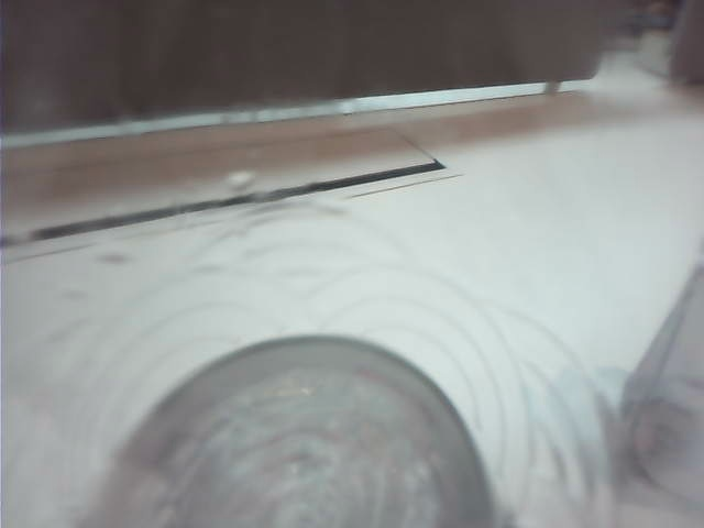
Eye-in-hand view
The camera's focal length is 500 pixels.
Out of pixel (300, 407) and pixel (40, 187), which is closer in? Reply in plain English. Answer: Pixel (300, 407) and pixel (40, 187) differ in depth, and the closer of them is pixel (300, 407).
which of pixel (163, 310) and pixel (72, 59) does the camera see from farther away
Reply in plain English. Answer: Ranking pixel (163, 310) and pixel (72, 59) by depth, the farther comes out as pixel (72, 59).
What distance separates pixel (281, 208) from the camera? Reply in plain English. Answer: The estimated depth of pixel (281, 208) from the camera is 38 cm.
What's the distance between pixel (300, 407) and pixel (72, 59)? Reply in plain English. Answer: Going straight from pixel (300, 407) to pixel (72, 59) covers 33 cm.
Tell me how far it is between pixel (40, 187) and pixel (281, 208). Reply in plain English. Answer: Straight-line distance, pixel (40, 187) to pixel (281, 208): 17 cm.
How far is pixel (327, 205) from me, looking through this camera? Reply in plain English. Answer: The z-distance from the camera to pixel (327, 205) is 39 cm.
Estimate how far pixel (327, 205) lies from pixel (468, 195) in the physical scene. Reply in plain English. Answer: Measured point to point, pixel (468, 195) and pixel (327, 205) are 13 cm apart.
